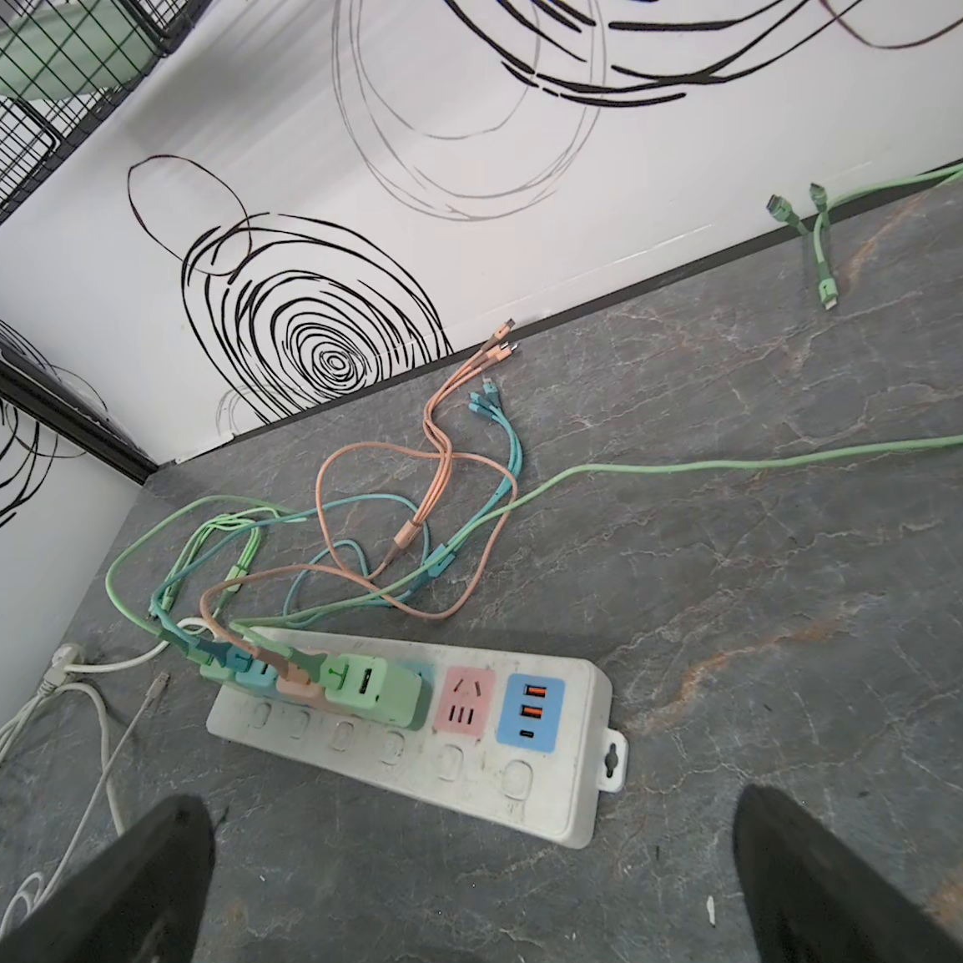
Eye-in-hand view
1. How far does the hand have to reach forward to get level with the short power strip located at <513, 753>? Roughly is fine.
About 5 inches.
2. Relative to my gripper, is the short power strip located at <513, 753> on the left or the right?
Right.
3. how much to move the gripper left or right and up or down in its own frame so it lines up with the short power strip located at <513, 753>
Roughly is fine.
Right: 1 inch, down: 6 inches.
